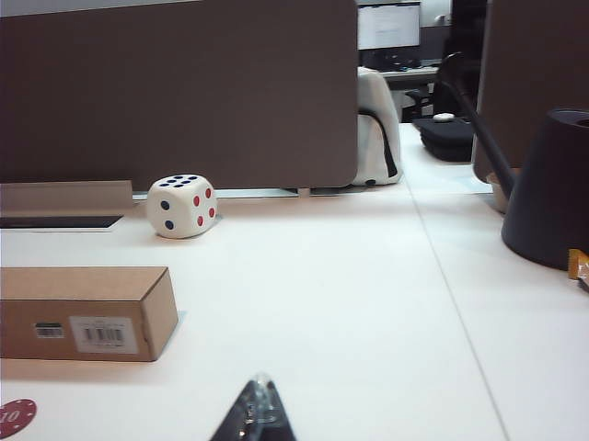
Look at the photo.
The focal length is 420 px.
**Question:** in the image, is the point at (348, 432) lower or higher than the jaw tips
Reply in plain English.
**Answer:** In the image, the point at (348, 432) appears lower than the jaw tips.

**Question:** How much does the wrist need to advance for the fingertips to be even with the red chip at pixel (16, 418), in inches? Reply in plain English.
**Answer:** To be level with the red chip at pixel (16, 418), the gripper must still advance 5.3 inches.

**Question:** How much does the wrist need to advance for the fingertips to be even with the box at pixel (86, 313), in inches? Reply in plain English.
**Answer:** To be level with the box at pixel (86, 313), the gripper must still advance 8.4 inches.

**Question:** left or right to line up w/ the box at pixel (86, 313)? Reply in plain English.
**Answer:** Compared with the jaws, the box at pixel (86, 313) is off to the left.

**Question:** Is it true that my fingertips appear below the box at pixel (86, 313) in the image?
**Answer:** Yes.

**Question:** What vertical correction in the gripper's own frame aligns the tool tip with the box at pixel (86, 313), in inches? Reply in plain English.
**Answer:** The up/down offset of the box at pixel (86, 313) from the tool axis, in gripper coordinates, is 7.5 inches down.

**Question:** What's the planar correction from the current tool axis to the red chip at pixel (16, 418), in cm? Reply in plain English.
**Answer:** In the end effector's frame, pointing the fingers straight at the red chip at pixel (16, 418) calls for a shift of 22.3 centimeters left and 23.1 centimeters down.

